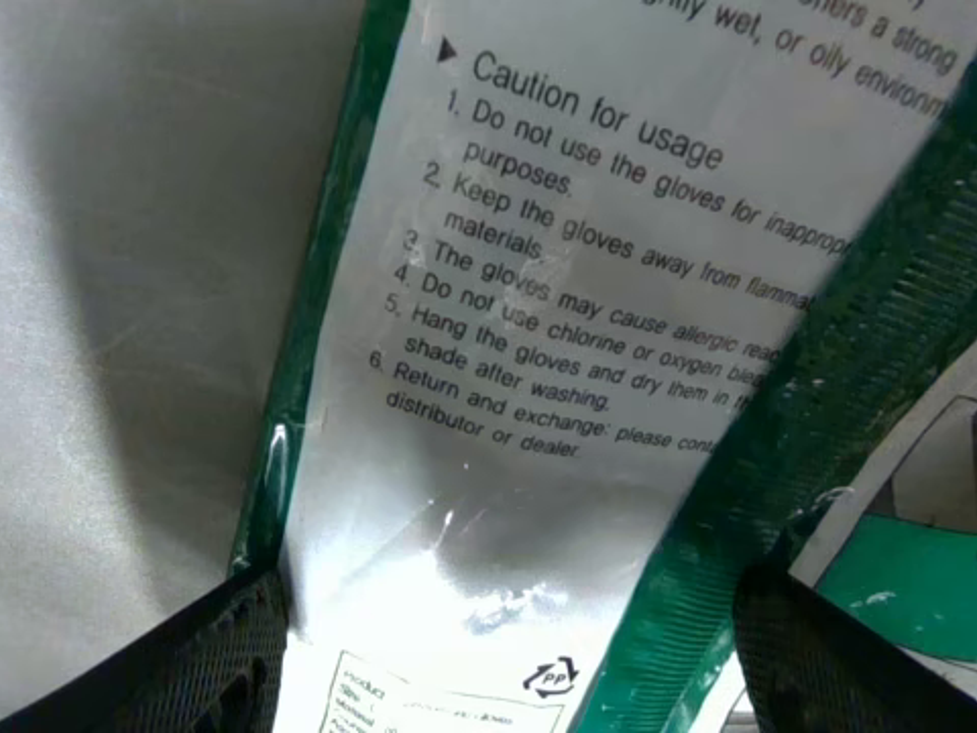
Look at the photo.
What's the left-right, up-down, front-back correction to get the jaws on the package at pixel [625, 163]? Reply in plain English.
I'd say 14 millimeters right, 61 millimeters up and 2 millimeters forward.
